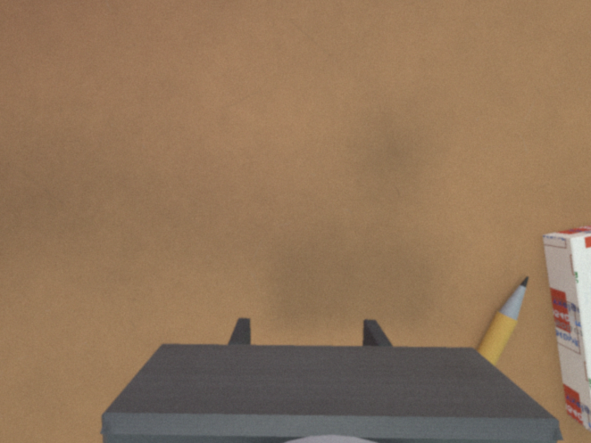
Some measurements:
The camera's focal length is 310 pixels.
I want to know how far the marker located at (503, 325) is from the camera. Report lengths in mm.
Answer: Approximately 237 mm.
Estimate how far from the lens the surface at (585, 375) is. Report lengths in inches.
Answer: Approximately 9.1 in.
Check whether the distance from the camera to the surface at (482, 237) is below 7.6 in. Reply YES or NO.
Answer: NO.
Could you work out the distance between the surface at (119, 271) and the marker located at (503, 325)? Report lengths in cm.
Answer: Approximately 29.5 cm.
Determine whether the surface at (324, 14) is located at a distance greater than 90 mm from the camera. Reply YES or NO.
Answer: YES.
